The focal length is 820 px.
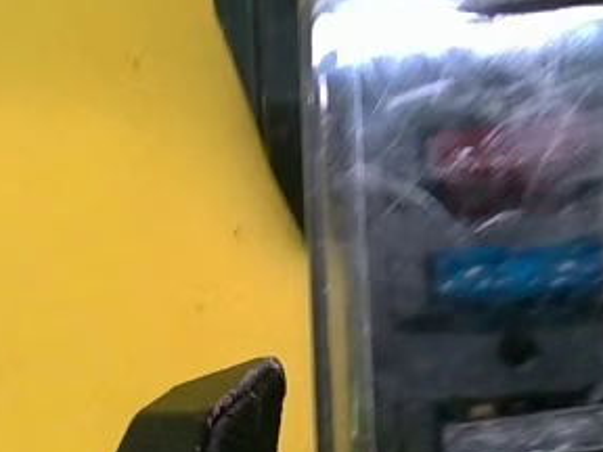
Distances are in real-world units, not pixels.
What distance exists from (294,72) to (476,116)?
3.3cm

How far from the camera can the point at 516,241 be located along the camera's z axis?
92 mm

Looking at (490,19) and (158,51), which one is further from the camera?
(158,51)

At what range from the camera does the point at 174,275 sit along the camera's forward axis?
0.132 metres

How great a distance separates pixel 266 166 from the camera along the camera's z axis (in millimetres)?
133

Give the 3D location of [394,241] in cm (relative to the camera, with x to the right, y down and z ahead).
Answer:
(1.1, 0.2, 9.5)

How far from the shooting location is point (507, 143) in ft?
0.309

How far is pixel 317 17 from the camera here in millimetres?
106

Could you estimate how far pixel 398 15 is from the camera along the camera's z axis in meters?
0.103

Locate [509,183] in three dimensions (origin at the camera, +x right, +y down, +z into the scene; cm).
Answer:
(2.4, -0.5, 9.3)

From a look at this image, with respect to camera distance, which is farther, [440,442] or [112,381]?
[112,381]

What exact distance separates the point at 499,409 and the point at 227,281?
0.185ft

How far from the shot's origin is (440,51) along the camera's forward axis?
0.331 ft

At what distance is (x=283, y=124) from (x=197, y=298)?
0.031 m

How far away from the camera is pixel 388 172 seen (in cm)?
9.8

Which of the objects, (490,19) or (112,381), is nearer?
(490,19)

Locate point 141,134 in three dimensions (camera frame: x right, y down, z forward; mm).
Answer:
(-25, -14, 138)

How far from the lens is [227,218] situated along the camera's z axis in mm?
132

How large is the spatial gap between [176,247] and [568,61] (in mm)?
67
